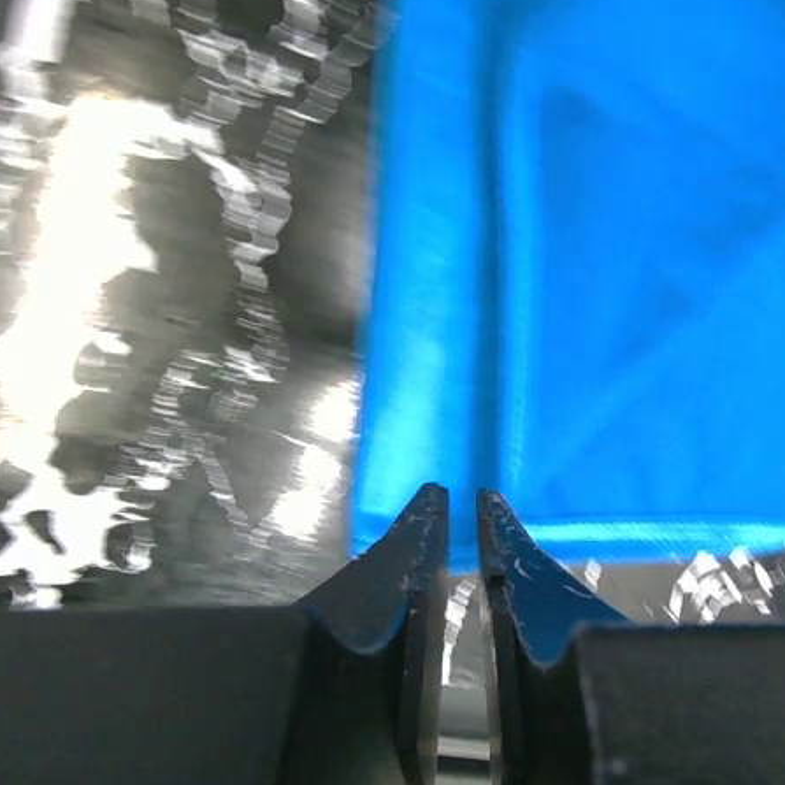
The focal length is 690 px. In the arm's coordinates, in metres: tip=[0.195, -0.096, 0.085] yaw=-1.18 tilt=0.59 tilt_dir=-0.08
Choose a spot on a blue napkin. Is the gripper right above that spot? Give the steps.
Blue napkin: at (692, 223)
Where the gripper would land: (399, 397)
Error right in the image ≈ 0.097 m
Error up in the image ≈ 0.053 m
Image right, in the arm's axes = (cos(yaw), sin(yaw)) = (cos(-1.18), sin(-1.18)) = (0.381, -0.925)
Image up, in the arm's axes = (-sin(yaw), cos(yaw)) = (0.925, 0.381)
Move = error right × image right + error up × image up = 0.097 × (0.381, -0.925) + 0.053 × (0.925, 0.381) = (0.086, -0.070) m
Goal = tip + move = (0.195, -0.096) + (0.086, -0.070) = (0.281, -0.166) m
Length of the move = √(0.086² + (-0.070)²) = 0.111 m
Lined up (within 0.02 m)? 0.111 ≥ 0.02, so no
